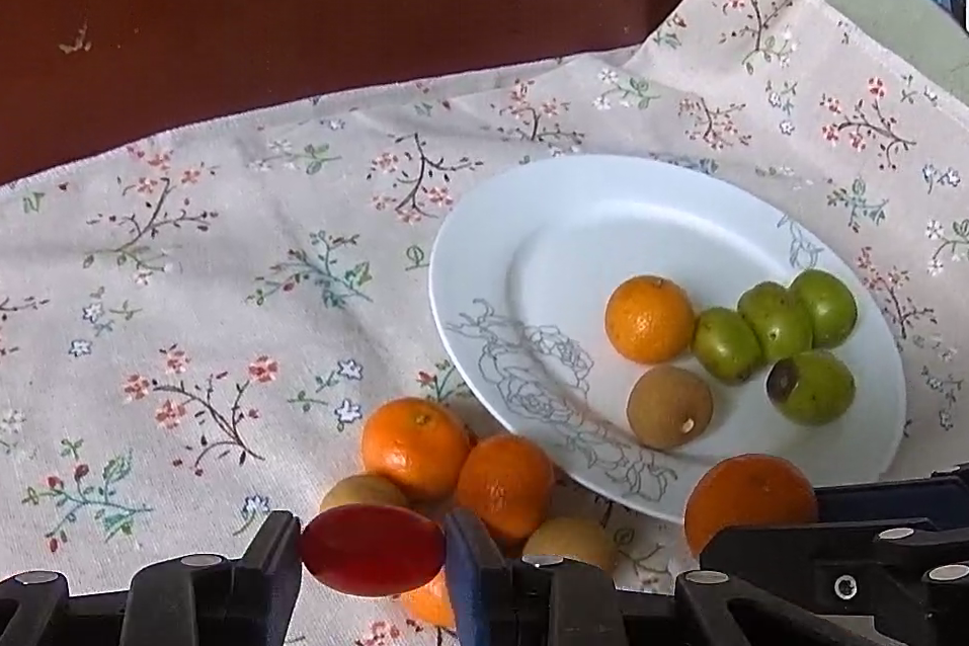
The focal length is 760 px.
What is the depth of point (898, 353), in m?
0.286
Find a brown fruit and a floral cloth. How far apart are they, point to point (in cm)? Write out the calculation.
Brown fruit: pixel (671, 403), depth ≈ 23.2 cm
Floral cloth: pixel (86, 371), depth ≈ 26.2 cm
Offset across the image ≈ 20.1 cm
Depth offset = 26.2 - 23.2 = 3.0 cm
Total distance = √(offset across the image² + depth offset²) = √(20.1² + 3.0²) = 20.3 cm
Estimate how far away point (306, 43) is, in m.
0.346
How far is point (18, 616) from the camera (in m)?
0.085
